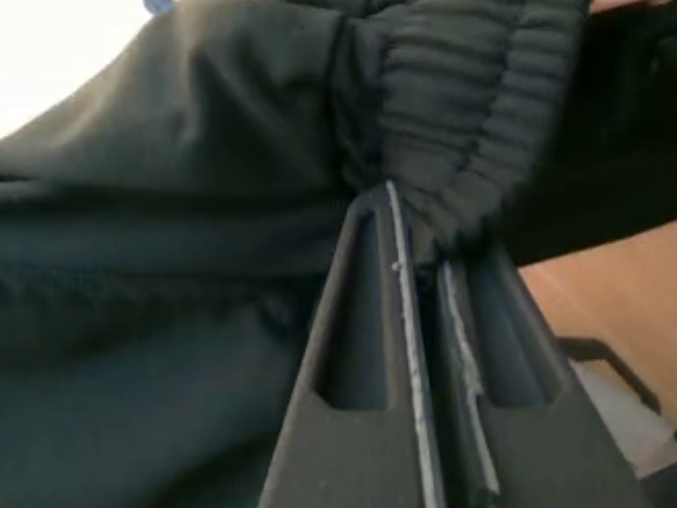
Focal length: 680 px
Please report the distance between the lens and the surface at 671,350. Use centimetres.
~122.7 centimetres
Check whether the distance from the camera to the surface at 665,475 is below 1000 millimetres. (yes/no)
yes
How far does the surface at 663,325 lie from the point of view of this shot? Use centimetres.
~123.2 centimetres
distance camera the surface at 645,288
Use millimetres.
~1239 millimetres
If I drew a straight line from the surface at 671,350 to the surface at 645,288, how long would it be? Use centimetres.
~12.4 centimetres
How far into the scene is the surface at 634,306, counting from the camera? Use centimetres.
~123.4 centimetres
